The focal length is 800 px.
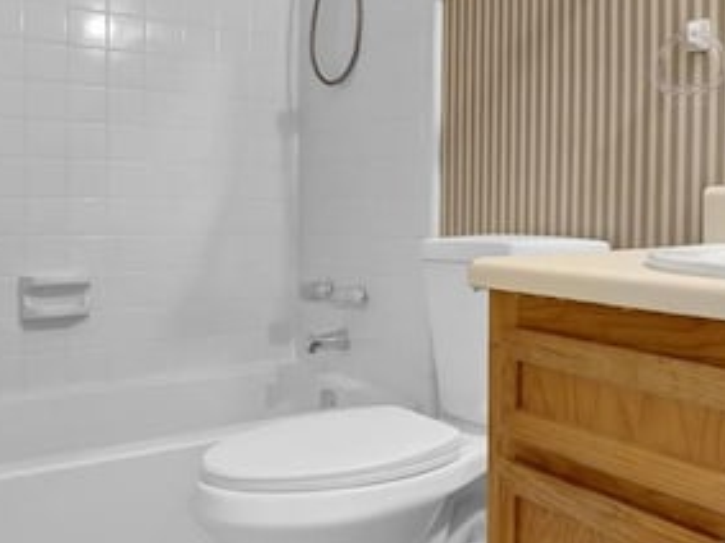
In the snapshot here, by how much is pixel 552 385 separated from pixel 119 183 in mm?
1760

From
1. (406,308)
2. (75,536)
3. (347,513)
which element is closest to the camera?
(347,513)

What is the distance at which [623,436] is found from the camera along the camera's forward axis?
82 cm

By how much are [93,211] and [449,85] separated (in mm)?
1070

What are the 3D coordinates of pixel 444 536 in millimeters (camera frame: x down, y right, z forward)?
(511, 166, 1572)

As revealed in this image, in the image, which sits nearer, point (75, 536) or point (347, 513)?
point (347, 513)

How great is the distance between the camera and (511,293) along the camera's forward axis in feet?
3.22

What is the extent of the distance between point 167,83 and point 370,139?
63 cm

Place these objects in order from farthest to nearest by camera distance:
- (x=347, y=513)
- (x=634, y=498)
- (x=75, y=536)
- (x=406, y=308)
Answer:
(x=406, y=308) > (x=75, y=536) > (x=347, y=513) > (x=634, y=498)

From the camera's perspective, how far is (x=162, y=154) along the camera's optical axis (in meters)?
2.44

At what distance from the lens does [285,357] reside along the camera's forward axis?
2.65m

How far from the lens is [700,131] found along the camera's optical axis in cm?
136

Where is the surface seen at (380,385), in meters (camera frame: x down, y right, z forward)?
(0.30, 0.06, 2.18)

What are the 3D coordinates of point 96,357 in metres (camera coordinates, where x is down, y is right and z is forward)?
(0.23, -0.73, 2.38)

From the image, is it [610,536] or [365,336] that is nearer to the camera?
[610,536]

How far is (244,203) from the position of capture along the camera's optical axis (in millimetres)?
2572

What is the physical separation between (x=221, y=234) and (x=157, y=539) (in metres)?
0.97

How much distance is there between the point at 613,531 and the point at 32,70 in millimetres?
1987

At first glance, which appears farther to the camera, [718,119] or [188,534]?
[188,534]

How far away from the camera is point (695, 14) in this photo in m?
1.35

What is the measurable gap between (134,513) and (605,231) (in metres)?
1.17

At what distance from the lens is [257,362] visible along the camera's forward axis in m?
2.60

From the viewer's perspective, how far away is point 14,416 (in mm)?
2252
